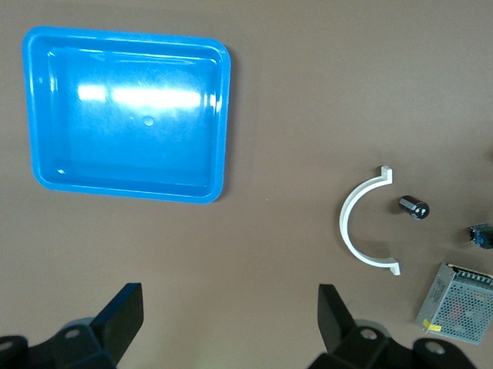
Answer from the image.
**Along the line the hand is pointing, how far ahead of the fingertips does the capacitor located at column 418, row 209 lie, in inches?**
12.3 in

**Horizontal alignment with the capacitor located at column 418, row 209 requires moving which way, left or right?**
right

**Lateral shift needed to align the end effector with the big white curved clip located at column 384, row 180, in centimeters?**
23.5 cm right

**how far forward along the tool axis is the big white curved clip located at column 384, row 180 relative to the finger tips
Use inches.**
13.3 in

